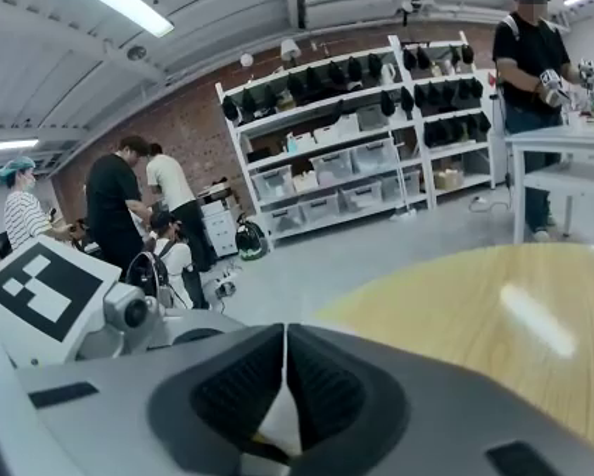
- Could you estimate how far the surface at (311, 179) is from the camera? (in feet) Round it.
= 7
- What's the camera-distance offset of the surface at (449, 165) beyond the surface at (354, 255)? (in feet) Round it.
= 2
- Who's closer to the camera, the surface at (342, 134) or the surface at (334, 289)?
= surface at (334, 289)
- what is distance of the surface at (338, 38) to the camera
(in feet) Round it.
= 7
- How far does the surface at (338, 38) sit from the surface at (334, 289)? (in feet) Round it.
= 10
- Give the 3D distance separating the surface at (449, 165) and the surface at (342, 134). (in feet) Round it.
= 6
